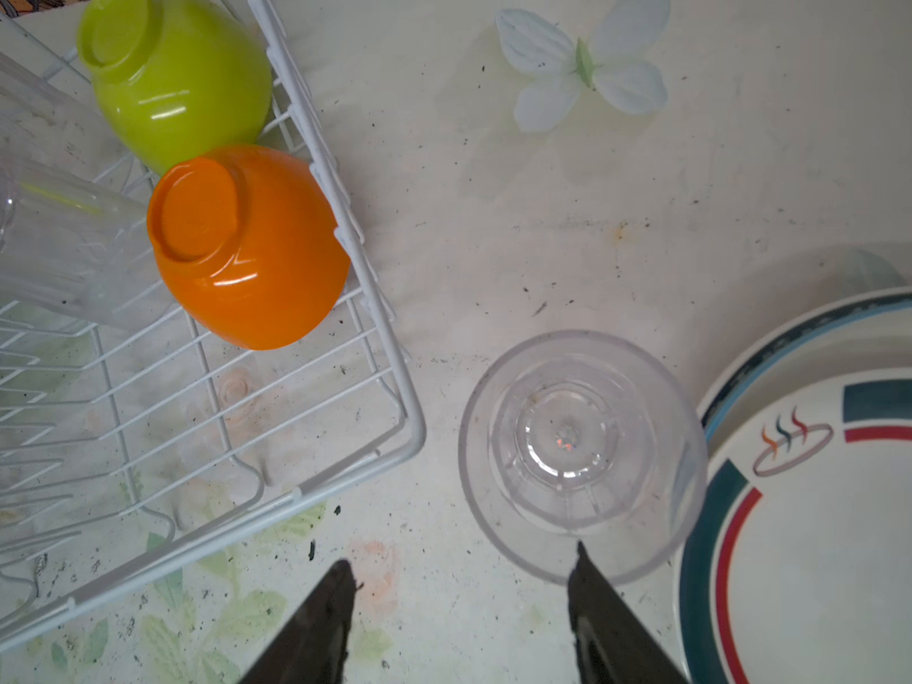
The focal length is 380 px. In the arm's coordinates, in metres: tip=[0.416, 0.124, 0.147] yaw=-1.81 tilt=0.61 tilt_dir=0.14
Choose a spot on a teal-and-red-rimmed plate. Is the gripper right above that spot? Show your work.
Teal-and-red-rimmed plate: at (849, 561)
Going straight down, the gripper lands at: (516, 476)
Offset right in the picture ≈ 0.142 m
Offset up in the picture ≈ -0.023 m
Picture right, in the arm's axes = (cos(yaw), sin(yaw)) = (cos(-1.81), sin(-1.81)) = (-0.237, -0.972)
Picture up, in the arm's axes = (-sin(yaw), cos(yaw)) = (0.972, -0.237)
Move = offset right × picture right + offset up × picture up = 0.142 × (-0.237, -0.972) + (-0.023) × (0.972, -0.237) = (-0.056, -0.133) m
New position = tip + move = (0.416, 0.124) + (-0.056, -0.133) = (0.360, -0.009) m
Length of the move = √((-0.056)² + (-0.133)²) = 0.144 m
Lined up (within 0.02 m)? 0.144 ≥ 0.02, so no
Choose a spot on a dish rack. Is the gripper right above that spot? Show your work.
Dish rack: at (74, 459)
Going straight down, the gripper lands at: (516, 476)
Offset right in the picture ≈ -0.351 m
Offset up in the picture ≈ 0.001 m
Picture right, in the arm's axes = (cos(yaw), sin(yaw)) = (cos(-1.81), sin(-1.81)) = (-0.237, -0.972)
Picture up, in the arm's axes = (-sin(yaw), cos(yaw)) = (0.972, -0.237)
Move = offset right × picture right + offset up × picture up = -0.351 × (-0.237, -0.972) + 0.001 × (0.972, -0.237) = (0.084, 0.341) m
New position = tip + move = (0.416, 0.124) + (0.084, 0.341) = (0.500, 0.465) m
Length of the move = √(0.084² + 0.341²) = 0.351 m
Lined up (within 0.02 m)? 0.351 ≥ 0.02, so no
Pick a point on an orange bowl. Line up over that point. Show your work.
Orange bowl: at (252, 262)
Going straight down, the gripper lands at: (516, 476)
Offset right in the picture ≈ -0.121 m
Offset up in the picture ≈ 0.106 m
Picture right, in the arm's axes = (cos(yaw), sin(yaw)) = (cos(-1.81), sin(-1.81)) = (-0.237, -0.972)
Picture up, in the arm's axes = (-sin(yaw), cos(yaw)) = (0.972, -0.237)
Move = offset right × picture right + offset up × picture up = -0.121 × (-0.237, -0.972) + 0.106 × (0.972, -0.237) = (0.132, 0.092) m
New position = tip + move = (0.416, 0.124) + (0.132, 0.092) = (0.548, 0.216) m
Length of the move = √(0.132² + 0.092²) = 0.161 m
Already lined up (within 0.02 m)? 0.161 ≥ 0.02, so no
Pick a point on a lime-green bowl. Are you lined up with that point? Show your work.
Lime-green bowl: at (176, 65)
Going straight down, the gripper lands at: (516, 476)
Offset right in the picture ≈ -0.180 m
Offset up in the picture ≈ 0.223 m
Picture right, in the arm's axes = (cos(yaw), sin(yaw)) = (cos(-1.81), sin(-1.81)) = (-0.237, -0.972)
Picture up, in the arm's axes = (-sin(yaw), cos(yaw)) = (0.972, -0.237)
Move = offset right × picture right + offset up × picture up = -0.180 × (-0.237, -0.972) + 0.223 × (0.972, -0.237) = (0.259, 0.122) m
New position = tip + move = (0.416, 0.124) + (0.259, 0.122) = (0.675, 0.246) m
Length of the move = √(0.259² + 0.122²) = 0.286 m
Lined up (within 0.02 m)? 0.286 ≥ 0.02, so no
